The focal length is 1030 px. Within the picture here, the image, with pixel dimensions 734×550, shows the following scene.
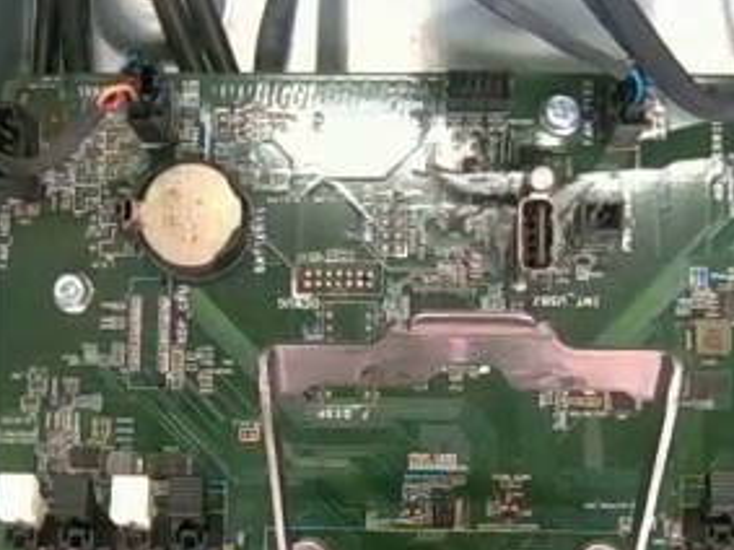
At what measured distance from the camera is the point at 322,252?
0.203 m

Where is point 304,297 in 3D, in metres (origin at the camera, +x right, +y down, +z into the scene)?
(-0.012, 0.005, 0.201)

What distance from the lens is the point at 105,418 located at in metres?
0.198

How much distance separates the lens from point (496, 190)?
20.4 cm

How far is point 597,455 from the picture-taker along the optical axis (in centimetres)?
19.2

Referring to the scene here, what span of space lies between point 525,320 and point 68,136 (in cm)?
9.0

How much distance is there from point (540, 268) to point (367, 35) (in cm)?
7.0

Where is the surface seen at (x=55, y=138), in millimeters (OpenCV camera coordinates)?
(-61, -26, 211)

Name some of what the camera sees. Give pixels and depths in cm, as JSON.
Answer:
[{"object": "cover", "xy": [475, 341], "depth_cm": 19.5}, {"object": "round coin battery", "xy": [195, 214], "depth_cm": 19.9}, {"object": "green board", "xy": [97, 390], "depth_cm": 20.0}]

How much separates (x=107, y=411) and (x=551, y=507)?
0.087m

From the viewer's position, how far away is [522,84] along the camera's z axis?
20.9 centimetres

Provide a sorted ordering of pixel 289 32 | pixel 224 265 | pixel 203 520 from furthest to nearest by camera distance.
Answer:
pixel 289 32, pixel 224 265, pixel 203 520

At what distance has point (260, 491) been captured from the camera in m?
0.194

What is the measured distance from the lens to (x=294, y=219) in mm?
205

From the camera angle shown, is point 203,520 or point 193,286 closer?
point 203,520

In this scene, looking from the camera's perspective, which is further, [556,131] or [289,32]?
[289,32]

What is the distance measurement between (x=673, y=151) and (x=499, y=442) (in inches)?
2.60

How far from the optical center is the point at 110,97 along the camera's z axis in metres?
0.190
